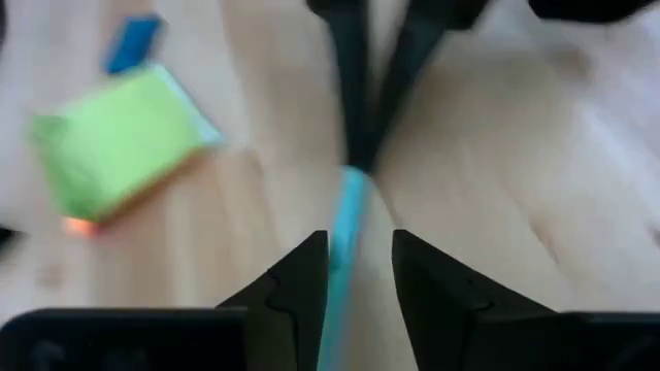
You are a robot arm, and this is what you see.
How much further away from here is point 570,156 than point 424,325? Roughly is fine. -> 0.05 m.
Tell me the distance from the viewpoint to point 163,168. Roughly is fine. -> 0.15 m.
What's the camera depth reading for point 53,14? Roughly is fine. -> 0.25 m.
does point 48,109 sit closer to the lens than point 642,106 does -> No.
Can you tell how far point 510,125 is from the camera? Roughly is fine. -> 0.14 m.
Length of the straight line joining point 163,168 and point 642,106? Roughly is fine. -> 0.20 m.
